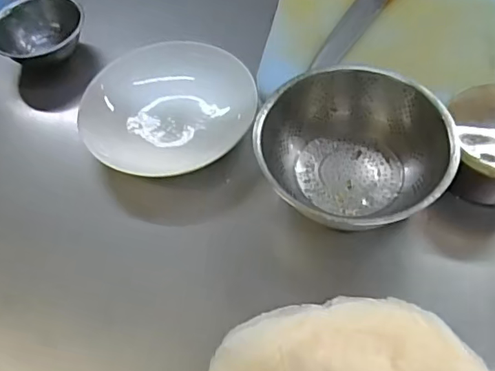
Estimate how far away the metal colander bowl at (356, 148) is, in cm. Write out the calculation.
Endpoints: (252, 146), (459, 146)
Actual size ≈ 25.2 cm
Size in pixels = 459 − 252 = 207 px
Focal length ≈ 520 px
Depth = focal length × actual size ÷ size in pixels = 520 × 25.2 ÷ 207 = 63.3 cm
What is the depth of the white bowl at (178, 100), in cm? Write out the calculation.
Endpoints: (78, 106), (257, 106)
Actual size ≈ 26.3 cm
Size in pixels = 257 − 78 = 179 px
Depth = focal length × actual size ÷ size in pixels = 520 × 26.3 ÷ 179 = 76.4 cm
